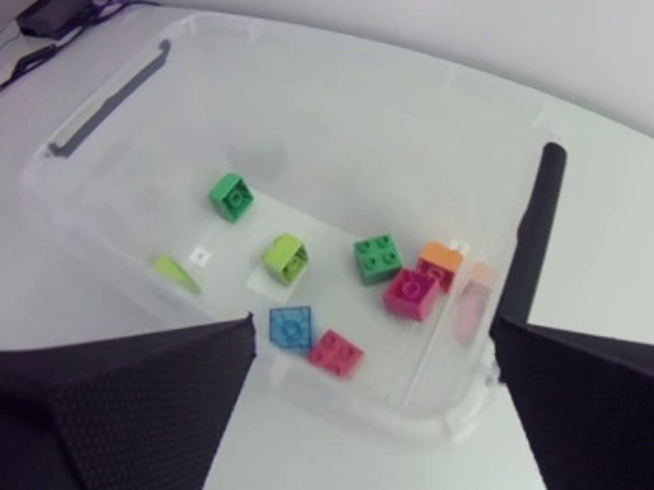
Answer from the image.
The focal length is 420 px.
1. How wide must the gripper open to fit around the magenta brick near (411,291)?
3.7 centimetres
2. What's the camera's distance to the container near (379,141)?
28.5 centimetres
3. If I'm looking through this camera, how far away is the green brick near (379,261)?
33.2 centimetres
4. what's the real distance the magenta brick near (411,291) to the green brick near (379,261)
3.5 centimetres
